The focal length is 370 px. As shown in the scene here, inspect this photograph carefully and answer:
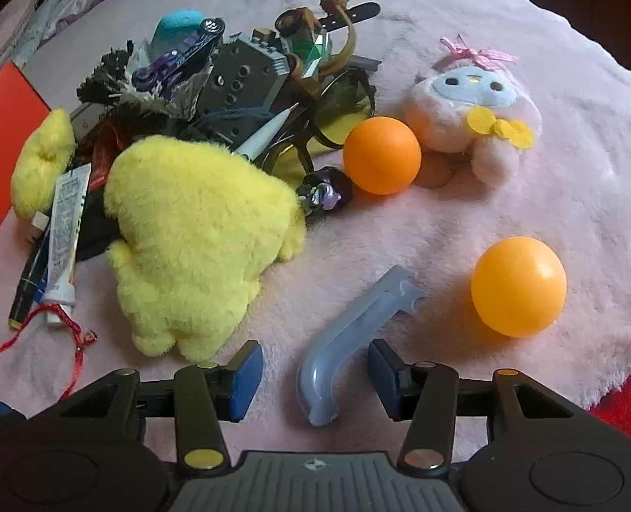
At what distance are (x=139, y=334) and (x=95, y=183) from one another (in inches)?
5.09

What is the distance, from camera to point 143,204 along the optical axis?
0.467 ft

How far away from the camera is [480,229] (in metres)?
0.166

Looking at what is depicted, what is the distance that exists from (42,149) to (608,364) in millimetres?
380

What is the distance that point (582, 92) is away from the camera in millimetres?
198

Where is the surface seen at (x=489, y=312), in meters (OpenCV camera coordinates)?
(0.065, 0.021, 0.130)

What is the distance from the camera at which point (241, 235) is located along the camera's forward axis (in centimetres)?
15.5

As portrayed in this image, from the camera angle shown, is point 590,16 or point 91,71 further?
point 590,16

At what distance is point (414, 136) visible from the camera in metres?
0.175

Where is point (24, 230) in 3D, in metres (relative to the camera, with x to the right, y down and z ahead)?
(-0.277, -0.026, 0.279)

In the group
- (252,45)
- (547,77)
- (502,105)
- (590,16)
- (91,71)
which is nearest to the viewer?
(502,105)

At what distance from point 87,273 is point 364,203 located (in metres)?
0.187

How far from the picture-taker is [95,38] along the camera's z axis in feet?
2.032

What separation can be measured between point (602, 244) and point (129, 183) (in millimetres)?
221

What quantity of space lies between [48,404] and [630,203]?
361mm

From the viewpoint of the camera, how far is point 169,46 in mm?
205

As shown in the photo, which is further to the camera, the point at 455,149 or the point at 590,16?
the point at 590,16

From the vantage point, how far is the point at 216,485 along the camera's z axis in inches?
1.92

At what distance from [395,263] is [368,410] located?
6.7 cm

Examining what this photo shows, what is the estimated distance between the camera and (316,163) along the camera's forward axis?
21.9cm

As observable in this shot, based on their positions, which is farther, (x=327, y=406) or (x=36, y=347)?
(x=36, y=347)

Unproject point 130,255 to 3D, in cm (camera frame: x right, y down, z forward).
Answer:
(-8.1, 0.0, 15.2)

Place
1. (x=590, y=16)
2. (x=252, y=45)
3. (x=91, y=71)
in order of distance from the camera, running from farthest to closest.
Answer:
(x=590, y=16)
(x=91, y=71)
(x=252, y=45)
